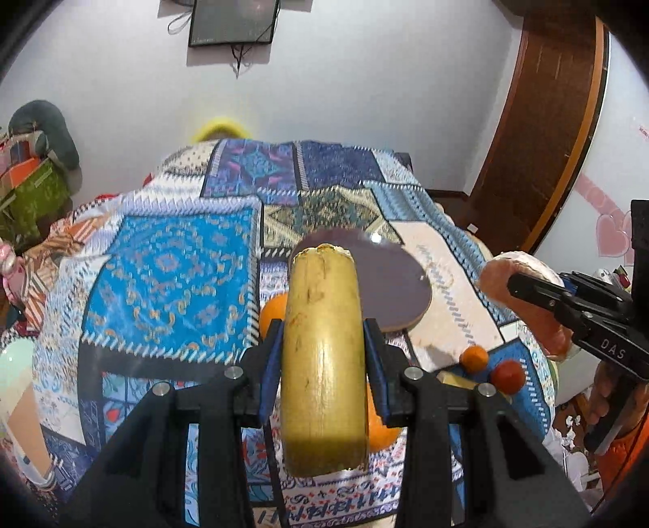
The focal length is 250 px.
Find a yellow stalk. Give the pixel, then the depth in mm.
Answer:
(325, 366), 88 mm

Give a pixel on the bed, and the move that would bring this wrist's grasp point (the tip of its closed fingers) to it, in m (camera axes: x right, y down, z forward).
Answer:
[170,264], offset (-0.199, -0.031, 0.147)

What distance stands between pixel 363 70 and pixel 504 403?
152.0cm

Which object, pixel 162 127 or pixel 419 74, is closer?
pixel 162 127

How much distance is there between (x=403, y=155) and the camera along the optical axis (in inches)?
55.94

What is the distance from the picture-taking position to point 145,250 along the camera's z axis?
27.3 cm

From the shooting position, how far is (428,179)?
1.85 m

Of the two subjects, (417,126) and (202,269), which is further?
(417,126)

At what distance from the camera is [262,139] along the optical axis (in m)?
1.21

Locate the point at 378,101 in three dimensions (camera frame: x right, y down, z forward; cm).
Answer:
(31.8, -95.7, 124.9)

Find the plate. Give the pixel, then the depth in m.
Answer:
(390, 284), 0.334 m

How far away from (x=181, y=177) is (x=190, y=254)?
21.9 centimetres

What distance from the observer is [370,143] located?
57.07 inches

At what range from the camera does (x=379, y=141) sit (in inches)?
57.35

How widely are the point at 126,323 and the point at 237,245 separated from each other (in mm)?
182

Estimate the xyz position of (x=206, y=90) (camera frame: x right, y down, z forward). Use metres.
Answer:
(-0.583, -0.836, 0.905)

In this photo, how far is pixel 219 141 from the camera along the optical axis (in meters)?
0.54

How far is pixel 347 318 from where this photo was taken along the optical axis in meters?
0.10

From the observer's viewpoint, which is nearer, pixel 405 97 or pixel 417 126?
pixel 405 97

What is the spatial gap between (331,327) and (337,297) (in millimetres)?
14
